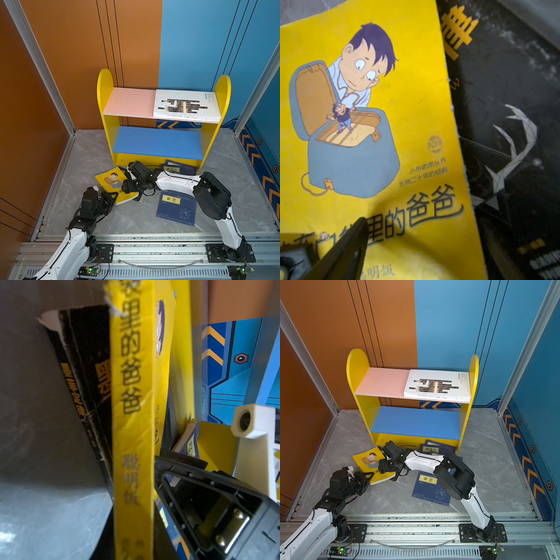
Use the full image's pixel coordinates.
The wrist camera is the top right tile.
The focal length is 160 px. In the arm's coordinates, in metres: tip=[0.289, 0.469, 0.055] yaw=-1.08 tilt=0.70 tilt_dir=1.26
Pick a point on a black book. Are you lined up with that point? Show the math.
Black book: pixel (542, 145)
Spot straight below the gripper: (420, 225)
Offset right in the picture ~ 0.063 m
Offset up in the picture ~ 0.045 m
Picture right, in the arm's axes = (cos(yaw), sin(yaw)) = (cos(-1.08), sin(-1.08)) = (0.471, -0.882)
Picture up, in the arm's axes = (-sin(yaw), cos(yaw)) = (0.882, 0.471)
Move = offset right * picture right + offset up * picture up = 0.063 * (0.471, -0.882) + 0.045 * (0.882, 0.471) = (0.069, -0.034) m
Target = tip + move = (0.289, 0.469) + (0.069, -0.034) = (0.358, 0.435) m
Length of the move = sqrt(0.069**2 + (-0.034)**2) = 0.077 m
Lined up (within 0.02 m)? 0.077 >= 0.02, so no
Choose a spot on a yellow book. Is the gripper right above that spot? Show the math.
Yellow book: pixel (348, 121)
Spot straight below the gripper: (420, 225)
Offset right in the picture ~ -0.048 m
Offset up in the picture ~ 0.060 m
Picture right, in the arm's axes = (cos(yaw), sin(yaw)) = (cos(-1.08), sin(-1.08)) = (0.471, -0.882)
Picture up, in the arm's axes = (-sin(yaw), cos(yaw)) = (0.882, 0.471)
Move = offset right * picture right + offset up * picture up = -0.048 * (0.471, -0.882) + 0.060 * (0.882, 0.471) = (0.030, 0.071) m
Target = tip + move = (0.289, 0.469) + (0.030, 0.071) = (0.319, 0.540) m
Length of the move = sqrt(0.030**2 + 0.071**2) = 0.077 m
Lined up (within 0.02 m)? 0.077 >= 0.02, so no
